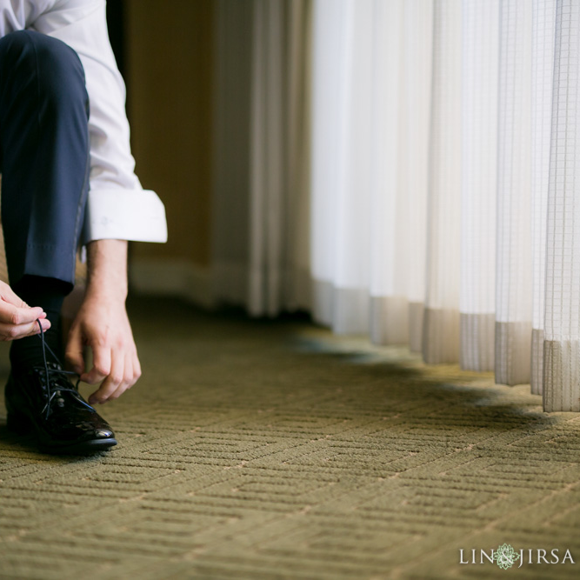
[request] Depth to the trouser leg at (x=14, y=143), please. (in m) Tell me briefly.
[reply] Depth: 1.88 metres.
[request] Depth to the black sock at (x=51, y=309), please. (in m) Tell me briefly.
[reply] Depth: 1.86 metres.
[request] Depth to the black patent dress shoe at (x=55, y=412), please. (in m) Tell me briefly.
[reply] Depth: 1.79 metres.
